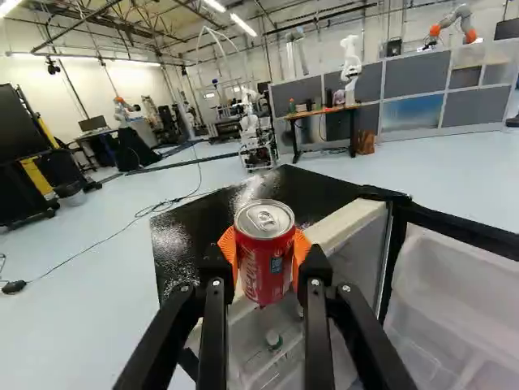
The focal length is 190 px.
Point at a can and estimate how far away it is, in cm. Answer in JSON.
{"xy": [263, 223], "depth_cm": 16.8}
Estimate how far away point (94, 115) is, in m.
5.541
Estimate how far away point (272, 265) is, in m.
0.168
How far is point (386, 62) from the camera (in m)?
2.791
